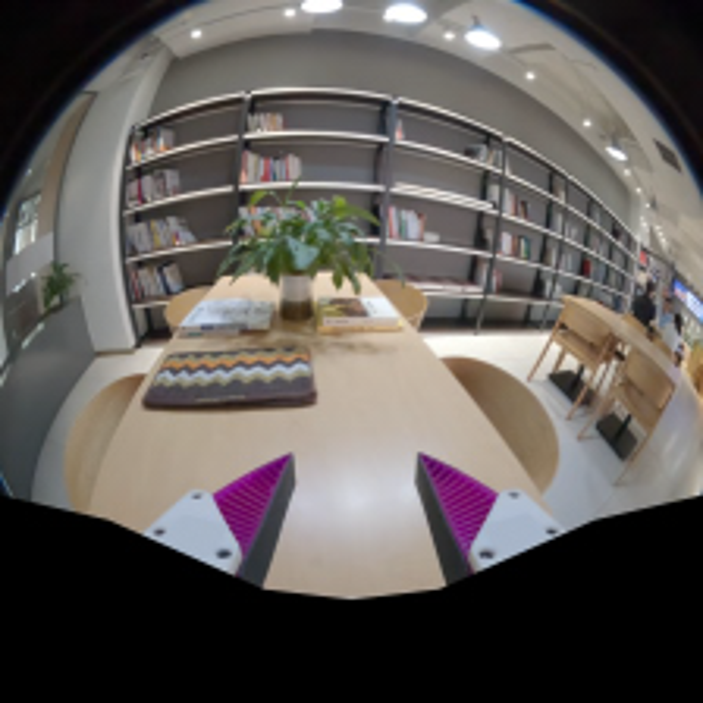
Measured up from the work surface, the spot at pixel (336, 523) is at 0cm.
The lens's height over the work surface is 32cm.
